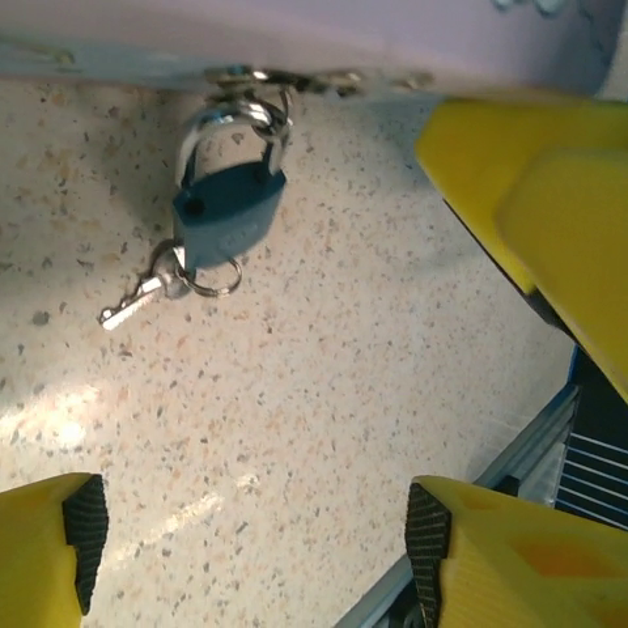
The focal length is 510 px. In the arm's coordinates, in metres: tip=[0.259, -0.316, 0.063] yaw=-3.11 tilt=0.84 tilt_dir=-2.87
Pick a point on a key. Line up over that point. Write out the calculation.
Key: pixel (135, 304)
Where the gripper would land: (102, 410)
Offset right in the image ≈ 0.012 m
Offset up in the image ≈ 0.025 m
Image right, in the arm's axes = (cos(yaw), sin(yaw)) = (cos(-3.11), sin(-3.11)) = (-1.000, -0.032)
Image up, in the arm's axes = (-sin(yaw), cos(yaw)) = (0.032, -1.000)
Move = offset right × image right + offset up × image up = 0.012 × (-1.000, -0.032) + 0.025 × (0.032, -1.000) = (-0.011, -0.025) m
Goal = tip + move = (0.259, -0.316) + (-0.011, -0.025) = (0.248, -0.341) m
Distance to move = √((-0.011)² + (-0.025)²) = 0.027 m
Already lined up (within 0.02 m)? 0.027 ≥ 0.02, so no
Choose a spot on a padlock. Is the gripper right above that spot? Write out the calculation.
Padlock: pixel (229, 216)
Where the gripper would land: (102, 410)
Offset right in the image ≈ 0.019 m
Offset up in the image ≈ 0.048 m
Image right, in the arm's axes = (cos(yaw), sin(yaw)) = (cos(-3.11), sin(-3.11)) = (-1.000, -0.032)
Image up, in the arm's axes = (-sin(yaw), cos(yaw)) = (0.032, -1.000)
Move = offset right × image right + offset up × image up = 0.019 × (-1.000, -0.032) + 0.048 × (0.032, -1.000) = (-0.017, -0.049) m
Goal = tip + move = (0.259, -0.316) + (-0.017, -0.049) = (0.242, -0.365) m
Distance to move = √((-0.017)² + (-0.049)²) = 0.052 m
Lined up (within 0.02 m)? 0.052 ≥ 0.02, so no
